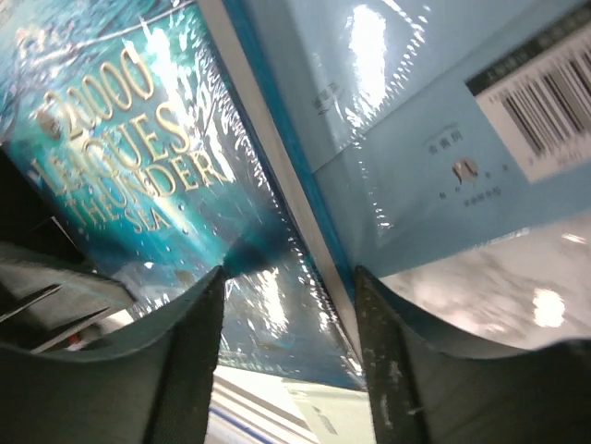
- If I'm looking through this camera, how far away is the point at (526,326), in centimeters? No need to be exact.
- approximately 13 cm
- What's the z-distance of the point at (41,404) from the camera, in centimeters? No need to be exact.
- approximately 4 cm
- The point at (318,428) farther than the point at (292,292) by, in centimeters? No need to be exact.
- approximately 7 cm
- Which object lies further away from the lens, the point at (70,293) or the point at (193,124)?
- the point at (70,293)
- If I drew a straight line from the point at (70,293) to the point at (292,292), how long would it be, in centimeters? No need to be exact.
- approximately 10 cm
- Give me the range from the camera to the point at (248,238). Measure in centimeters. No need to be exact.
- approximately 14 cm
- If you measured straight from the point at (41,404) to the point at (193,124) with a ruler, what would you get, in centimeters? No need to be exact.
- approximately 9 cm
